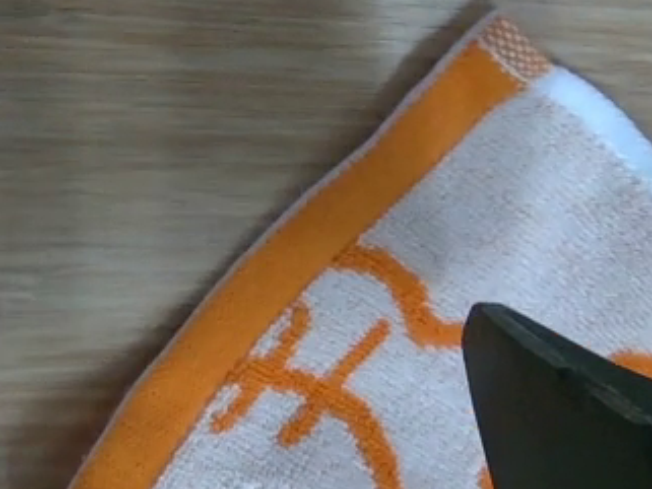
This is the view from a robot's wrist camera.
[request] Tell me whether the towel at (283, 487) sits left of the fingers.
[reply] No.
